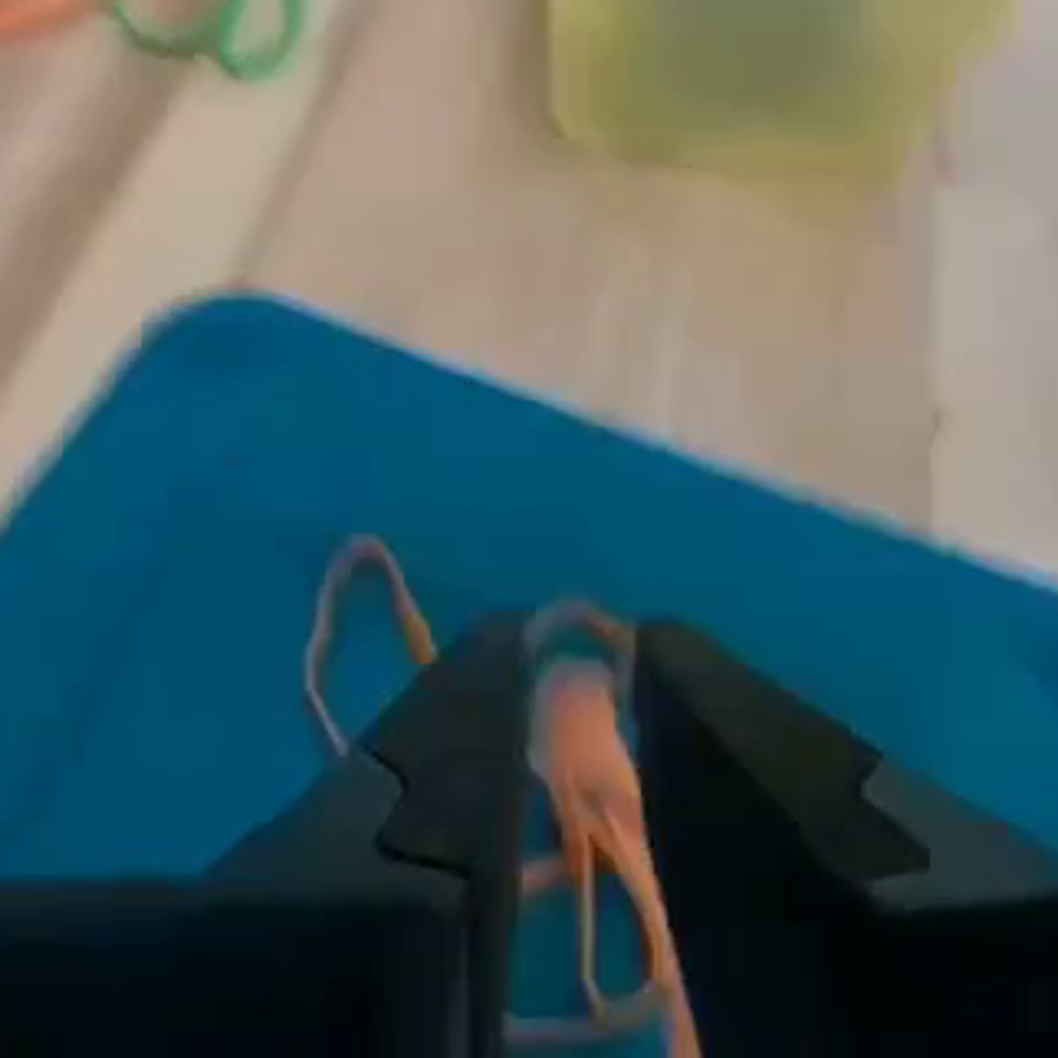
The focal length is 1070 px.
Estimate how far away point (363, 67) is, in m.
0.34
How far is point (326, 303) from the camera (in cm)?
29.1
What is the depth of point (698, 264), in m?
0.30
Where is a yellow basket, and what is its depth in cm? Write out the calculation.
Position in the image: (740, 70)
Endpoints: (550, 26), (993, 26)
Span in the image = 993 - 550 = 443 px
True span ≈ 11.7 cm
Depth = focal length · true span / span in the image = 1070 · 11.7 / 443 = 28.3 cm
